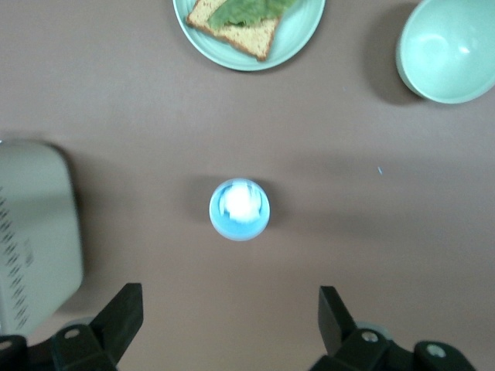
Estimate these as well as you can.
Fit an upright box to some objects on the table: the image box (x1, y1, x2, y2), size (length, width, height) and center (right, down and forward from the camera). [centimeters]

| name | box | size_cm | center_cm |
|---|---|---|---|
| blue cup | [210, 179, 270, 241] | [8.0, 7.3, 7.3] | [-1.0, 2.9, 42.6] |

